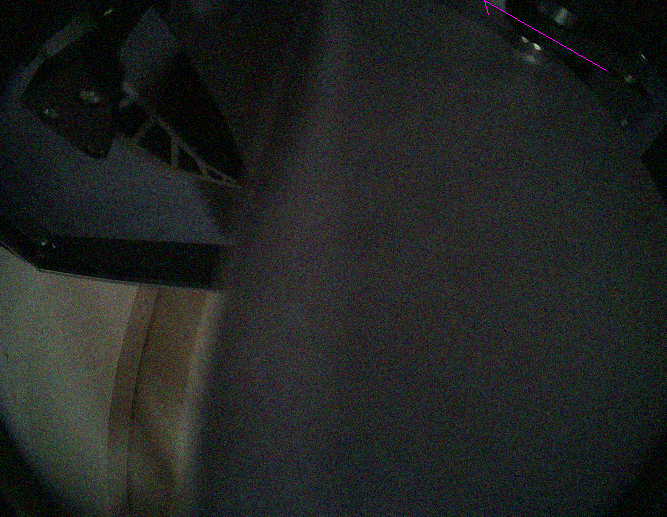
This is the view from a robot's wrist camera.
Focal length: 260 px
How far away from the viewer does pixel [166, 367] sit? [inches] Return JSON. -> {"result_in": 50.4}
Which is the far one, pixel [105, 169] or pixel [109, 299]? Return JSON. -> {"result": "pixel [109, 299]"}
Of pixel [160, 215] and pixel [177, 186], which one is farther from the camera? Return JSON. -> {"result": "pixel [160, 215]"}
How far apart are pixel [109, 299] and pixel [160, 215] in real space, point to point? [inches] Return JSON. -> {"result_in": 59.6}
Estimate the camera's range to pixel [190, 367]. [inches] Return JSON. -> {"result_in": 50.7}
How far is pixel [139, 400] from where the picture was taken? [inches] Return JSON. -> {"result_in": 46.8}
